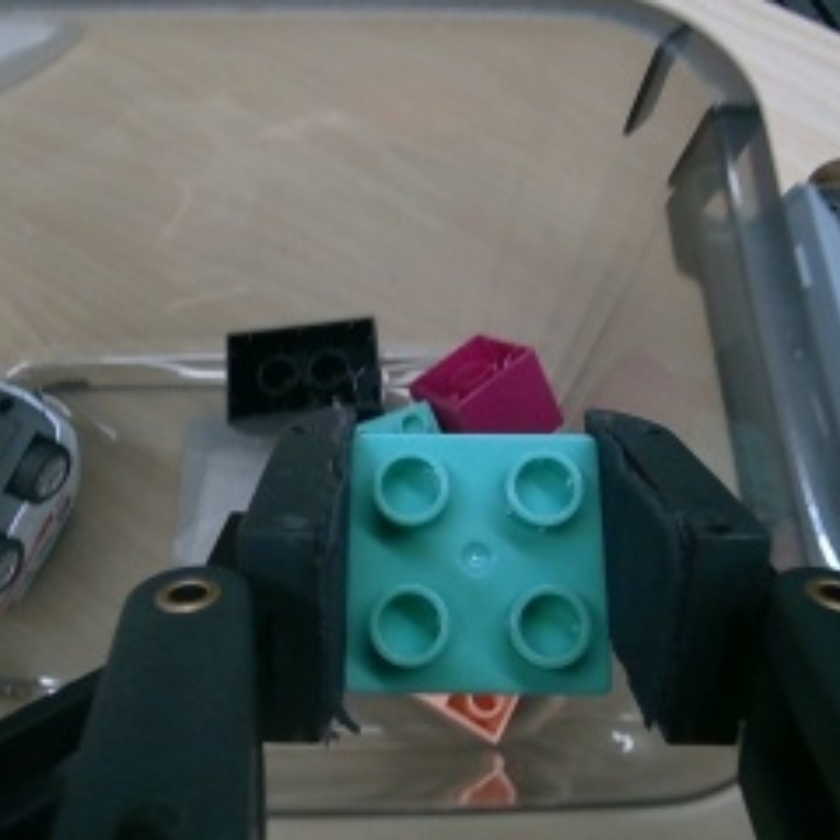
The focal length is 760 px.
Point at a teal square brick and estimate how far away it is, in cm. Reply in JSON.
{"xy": [474, 610], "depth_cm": 9.1}
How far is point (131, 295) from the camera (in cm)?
28.2
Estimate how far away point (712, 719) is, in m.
0.076
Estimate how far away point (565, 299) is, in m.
0.280
